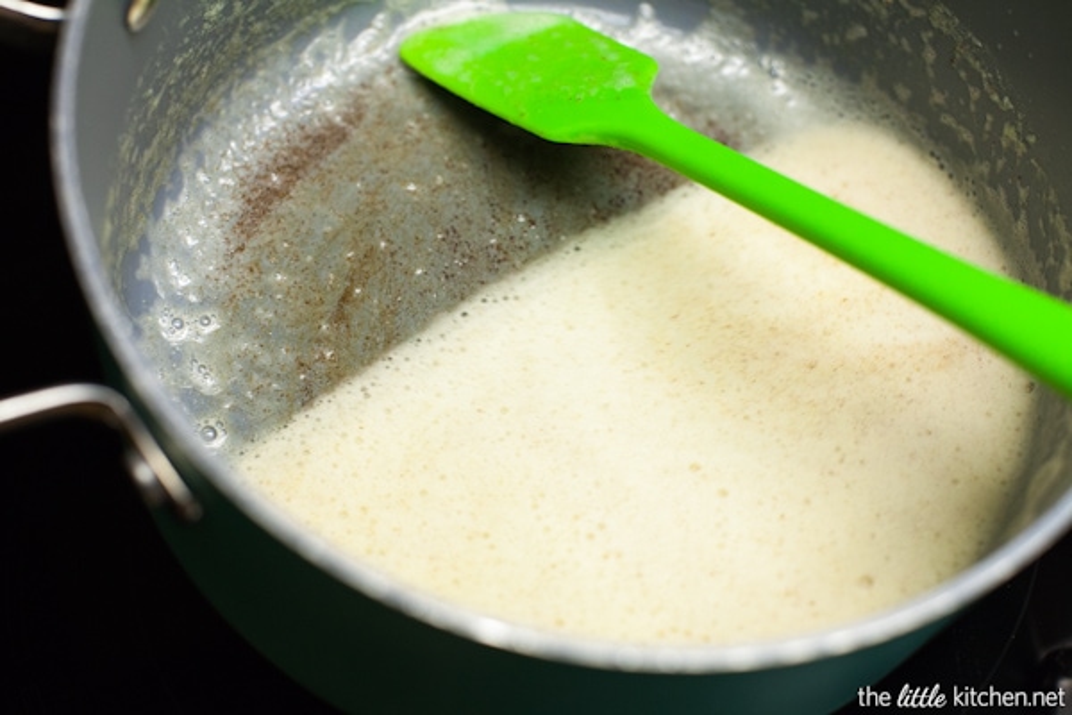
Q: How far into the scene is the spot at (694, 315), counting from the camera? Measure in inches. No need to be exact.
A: 19 in
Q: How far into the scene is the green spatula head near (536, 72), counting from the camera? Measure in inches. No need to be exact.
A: 21 in
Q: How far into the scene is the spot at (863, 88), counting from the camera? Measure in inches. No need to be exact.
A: 22 in
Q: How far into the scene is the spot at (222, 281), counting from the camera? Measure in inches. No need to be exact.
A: 19 in
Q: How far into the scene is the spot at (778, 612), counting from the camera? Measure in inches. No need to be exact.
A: 17 in
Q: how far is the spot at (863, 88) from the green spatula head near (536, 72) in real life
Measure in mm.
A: 110 mm
